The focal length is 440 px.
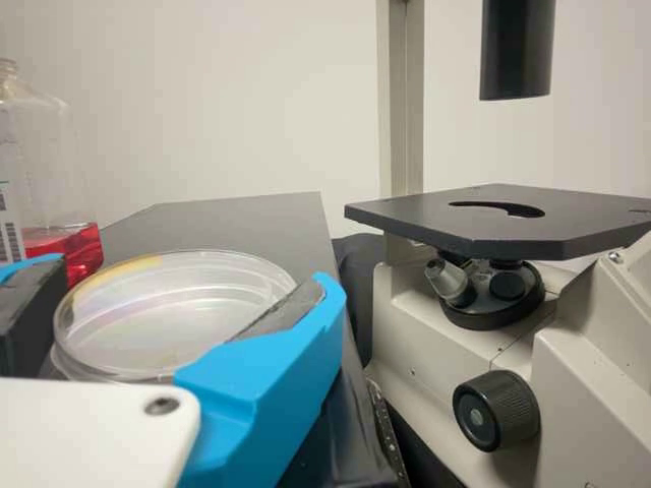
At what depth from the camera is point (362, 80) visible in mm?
938

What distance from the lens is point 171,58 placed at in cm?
90.8

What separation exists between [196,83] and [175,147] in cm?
13.9

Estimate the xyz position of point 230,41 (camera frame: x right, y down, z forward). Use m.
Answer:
(-0.195, -0.411, 0.907)

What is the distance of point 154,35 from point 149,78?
84mm

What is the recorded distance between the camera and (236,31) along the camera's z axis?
0.904 metres

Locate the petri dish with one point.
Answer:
(154, 351)

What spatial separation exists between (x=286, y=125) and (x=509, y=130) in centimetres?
46.5

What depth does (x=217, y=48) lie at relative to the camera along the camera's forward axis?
908 millimetres

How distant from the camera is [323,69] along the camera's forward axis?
929 millimetres

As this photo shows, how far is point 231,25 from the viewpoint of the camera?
0.901 metres

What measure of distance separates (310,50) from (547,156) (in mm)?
542

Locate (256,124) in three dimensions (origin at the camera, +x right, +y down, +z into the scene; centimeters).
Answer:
(-14.8, -25.2, 94.3)

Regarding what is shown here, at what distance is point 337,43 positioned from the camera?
0.918m

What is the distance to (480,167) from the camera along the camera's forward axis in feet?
3.087
